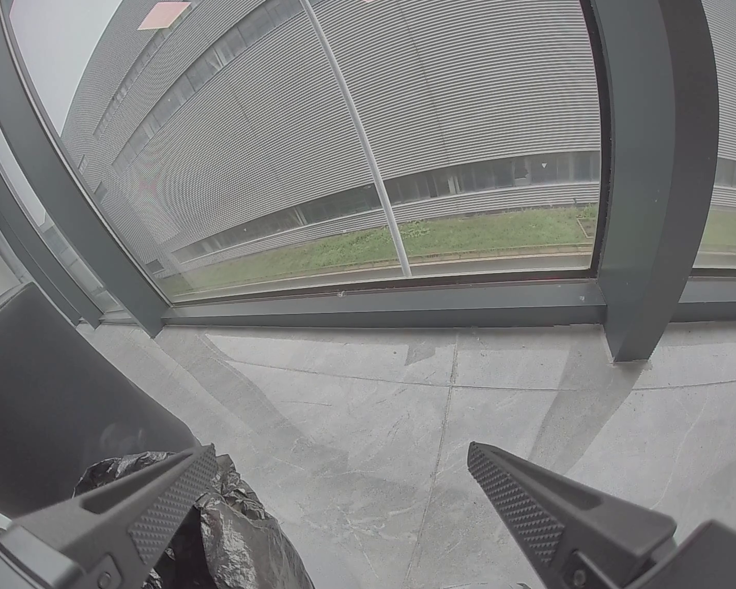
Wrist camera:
I need to know: is the surface at (499, 402) nearer the camera than the surface at (271, 295) is? Return a boolean.

true

distance from camera to the surface at (350, 71)? Answer in a sentence.

The surface at (350, 71) lies at roughly 34.7 centimetres from the camera.

Depth to the surface at (507, 259), please. Answer in a sentence.

The camera sees the surface at (507, 259) at a depth of 47.6 centimetres.

I'm wondering how far the surface at (350, 71) is from the surface at (271, 295). Answer in a sentence.

The distance from the surface at (271, 295) to the surface at (350, 71) is 57.2 centimetres.

Report the depth value at the surface at (240, 307). Answer in a sentence.

The depth of the surface at (240, 307) is 75.8 centimetres.

What's the z-distance of the surface at (190, 266) from the camera? Answer in a sentence.

The z-distance from the camera to the surface at (190, 266) is 78.1 centimetres.

the depth at the surface at (230, 328)? Answer in a sentence.

The surface at (230, 328) is at a depth of 76.8 centimetres.

